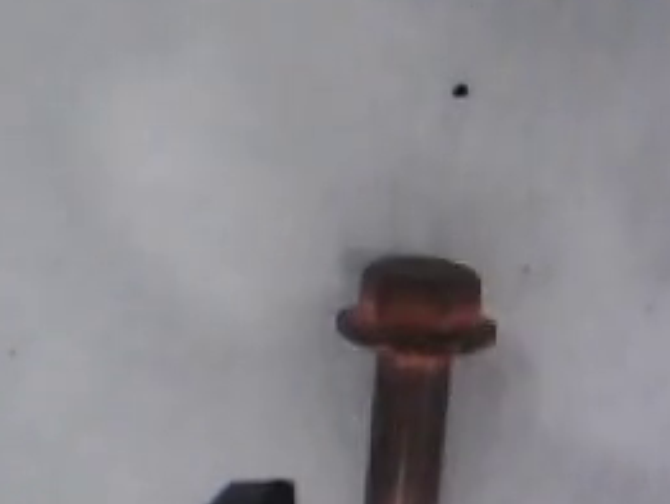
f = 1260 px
<question>What's the spatial distance between the surface at (93, 379) and the surface at (162, 418)?</question>
<answer>0.011 m.</answer>
<question>From this vantage point, how far off is the surface at (326, 157)?</question>
<answer>0.175 m.</answer>
<question>Please report the distance between the lens and the surface at (548, 134).</question>
<answer>0.170 m.</answer>
<question>Estimate the distance between the camera and the surface at (517, 379).</question>
<answer>0.173 m.</answer>
<question>At what distance from the camera does the surface at (655, 60) appear?</question>
<answer>0.167 m.</answer>
<question>What's the camera depth reading for the surface at (543, 221)?</question>
<answer>0.171 m.</answer>
<question>What distance is there between the surface at (326, 157) and the surface at (543, 221)?</question>
<answer>0.031 m.</answer>
<question>In the actual world, the surface at (517, 379) is how far from the surface at (655, 60)?</question>
<answer>0.048 m.</answer>
